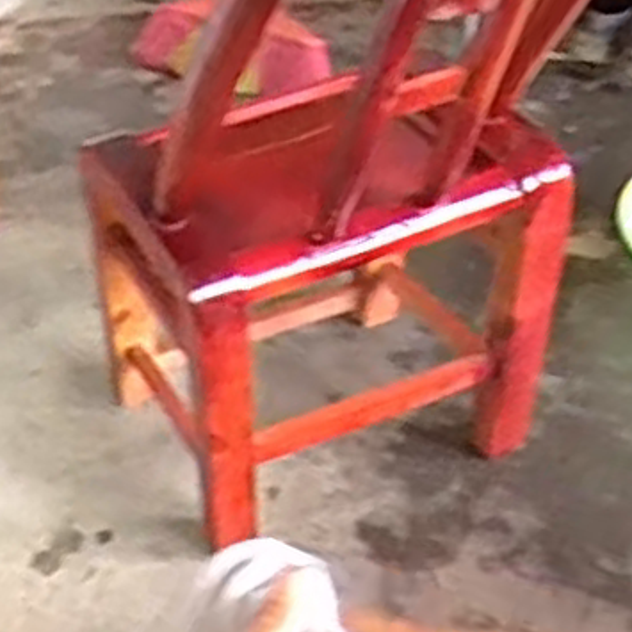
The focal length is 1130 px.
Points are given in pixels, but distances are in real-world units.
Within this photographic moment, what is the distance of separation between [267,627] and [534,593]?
71.7 centimetres

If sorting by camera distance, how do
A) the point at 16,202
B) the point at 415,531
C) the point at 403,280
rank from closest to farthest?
the point at 415,531, the point at 403,280, the point at 16,202

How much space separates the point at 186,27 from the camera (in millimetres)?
1868

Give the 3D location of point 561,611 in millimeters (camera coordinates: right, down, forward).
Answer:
(237, 287, 1100)

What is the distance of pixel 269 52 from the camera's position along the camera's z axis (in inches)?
69.44

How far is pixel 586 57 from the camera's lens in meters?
1.730

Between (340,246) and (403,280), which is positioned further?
(403,280)

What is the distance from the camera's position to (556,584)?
1111mm

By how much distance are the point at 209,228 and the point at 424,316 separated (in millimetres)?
456

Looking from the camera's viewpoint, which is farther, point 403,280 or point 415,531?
point 403,280

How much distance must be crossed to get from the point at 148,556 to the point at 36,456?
185 mm

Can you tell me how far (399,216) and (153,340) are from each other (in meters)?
0.364

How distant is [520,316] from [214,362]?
31.7cm

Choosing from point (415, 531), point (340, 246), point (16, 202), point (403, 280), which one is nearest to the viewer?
point (340, 246)

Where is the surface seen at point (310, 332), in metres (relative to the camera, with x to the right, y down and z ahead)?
(-0.008, 0.021, 1.405)

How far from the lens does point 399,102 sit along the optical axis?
895 mm

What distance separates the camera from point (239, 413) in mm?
1020

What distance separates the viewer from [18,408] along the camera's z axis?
1.282 metres

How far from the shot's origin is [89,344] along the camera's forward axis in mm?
1407

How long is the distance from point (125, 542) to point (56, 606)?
107 mm

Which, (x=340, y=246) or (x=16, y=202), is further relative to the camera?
(x=16, y=202)

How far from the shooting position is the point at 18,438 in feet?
4.108

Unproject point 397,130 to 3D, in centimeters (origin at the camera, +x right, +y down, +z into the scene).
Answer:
(7.1, -16.4, 106.0)
